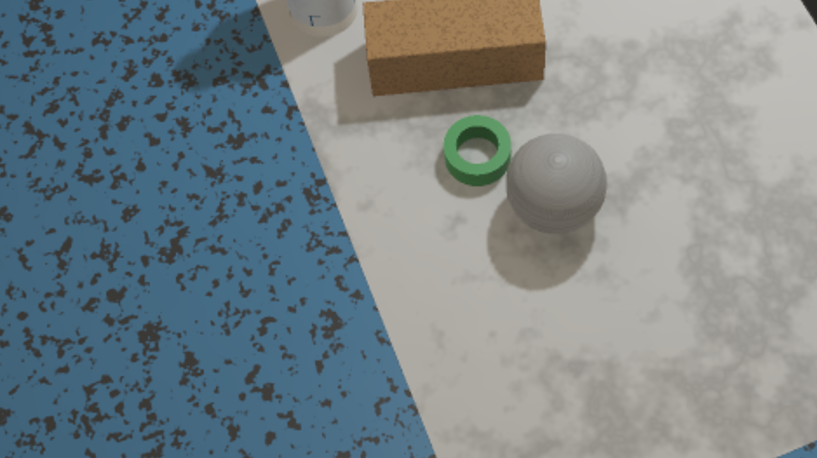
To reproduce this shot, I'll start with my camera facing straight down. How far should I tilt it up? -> Approx. 25 degrees.
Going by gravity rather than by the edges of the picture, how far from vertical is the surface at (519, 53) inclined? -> Approx. 2 degrees.
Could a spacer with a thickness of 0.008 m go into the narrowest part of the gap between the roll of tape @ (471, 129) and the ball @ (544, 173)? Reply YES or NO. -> YES.
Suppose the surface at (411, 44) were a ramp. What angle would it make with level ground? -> Approx. 1 degree.
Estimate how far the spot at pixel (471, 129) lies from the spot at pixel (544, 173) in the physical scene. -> Approx. 0.101 m.
